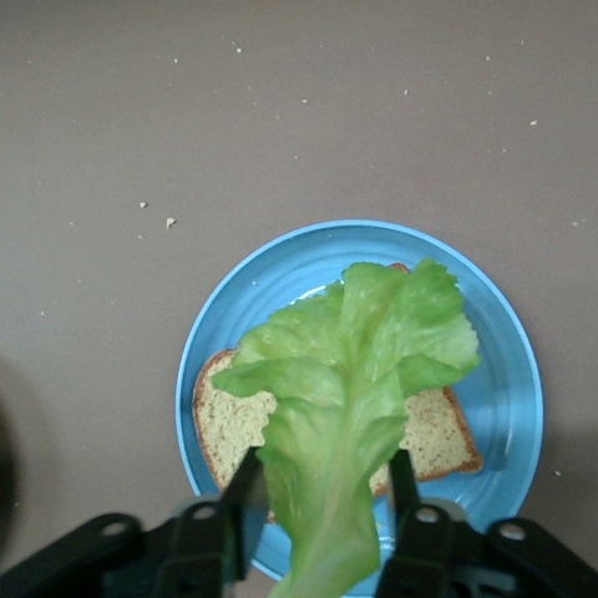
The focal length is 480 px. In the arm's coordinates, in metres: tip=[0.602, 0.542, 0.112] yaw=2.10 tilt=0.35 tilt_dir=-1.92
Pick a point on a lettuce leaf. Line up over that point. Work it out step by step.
Lettuce leaf: pixel (340, 355)
Spot straight below the gripper: (330, 476)
Gap right in the picture: about 0.008 m
Gap up in the picture: about 0.041 m
Picture right, in the arm's axes = (cos(yaw), sin(yaw)) = (cos(2.10), sin(2.10)) = (-0.505, 0.863)
Picture up, in the arm's axes = (-sin(yaw), cos(yaw)) = (-0.863, -0.505)
Move = gap right * picture right + gap up * picture up = 0.008 * (-0.505, 0.863) + 0.041 * (-0.863, -0.505) = (-0.039, -0.014) m
New position = tip + move = (0.602, 0.542) + (-0.039, -0.014) = (0.563, 0.528) m
Length of the move = sqrt((-0.039)^2 + (-0.014)^2) = 0.041 m
Lined up to begin with (within 0.02 m)? 0.041 >= 0.02, so no
